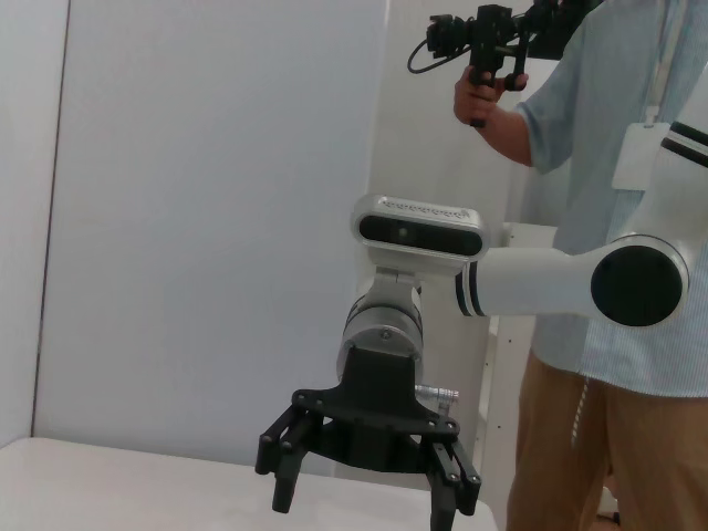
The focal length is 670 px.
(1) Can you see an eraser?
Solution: no
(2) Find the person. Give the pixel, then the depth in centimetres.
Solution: x=621, y=166, 94.2 cm
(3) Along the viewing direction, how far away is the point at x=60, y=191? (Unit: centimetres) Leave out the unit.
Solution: 81.1
